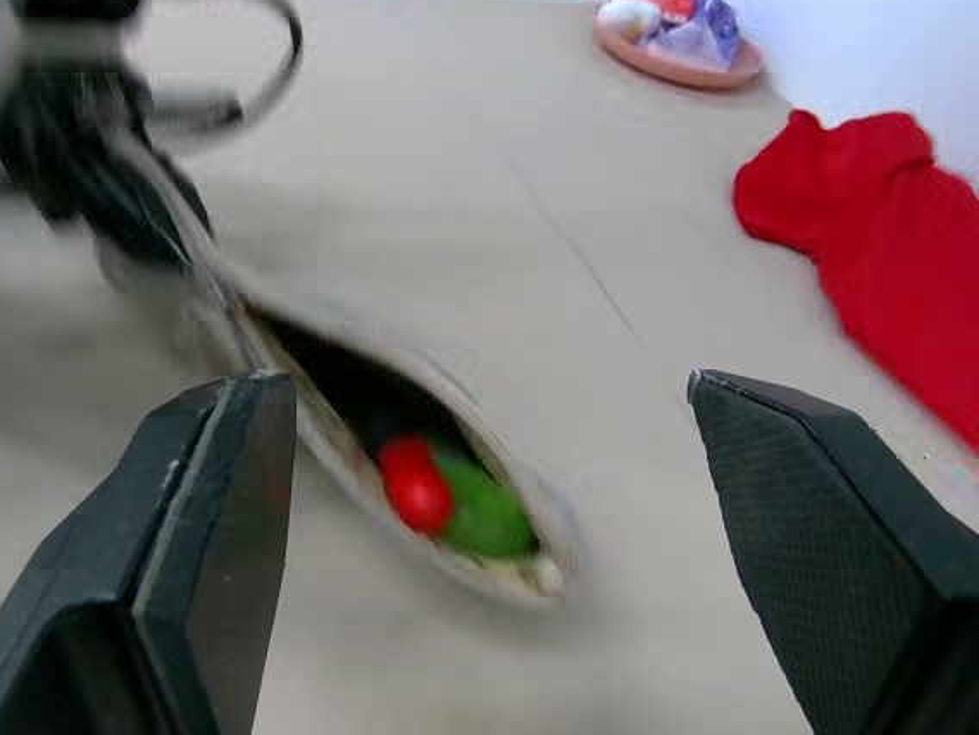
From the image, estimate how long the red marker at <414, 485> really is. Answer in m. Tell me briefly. Physically, the red marker at <414, 485> is about 0.04 m in length.
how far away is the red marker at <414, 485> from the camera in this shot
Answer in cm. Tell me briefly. In camera coordinates, the red marker at <414, 485> has a depth of 24 cm.
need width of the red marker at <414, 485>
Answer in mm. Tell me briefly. The red marker at <414, 485> has a width of 20 mm.
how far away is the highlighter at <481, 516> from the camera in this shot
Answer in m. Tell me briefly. From where the picture was taken, the highlighter at <481, 516> is about 0.24 m away.
